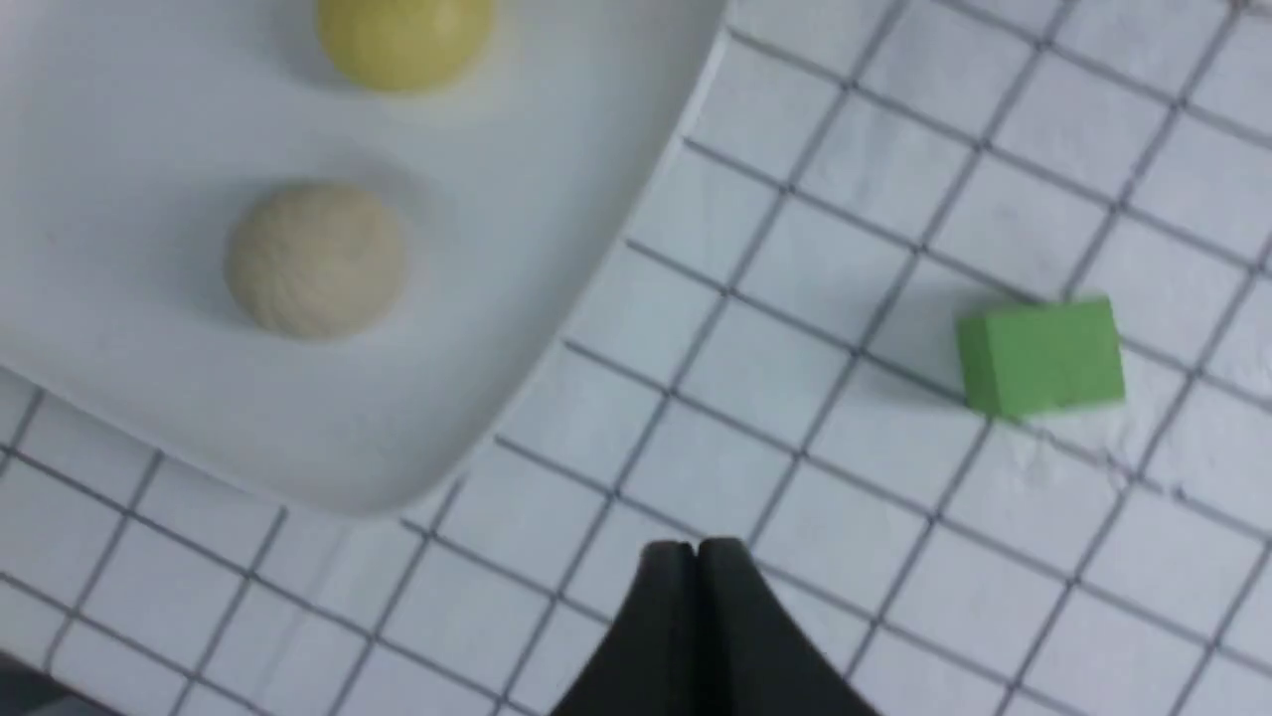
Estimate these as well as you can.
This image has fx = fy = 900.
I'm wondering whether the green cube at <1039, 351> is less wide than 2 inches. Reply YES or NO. YES.
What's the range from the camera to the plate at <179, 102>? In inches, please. 12.2 inches.
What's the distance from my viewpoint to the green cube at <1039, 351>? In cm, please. 25.7 centimeters.
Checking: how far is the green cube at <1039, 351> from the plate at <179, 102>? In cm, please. 29.0 centimeters.
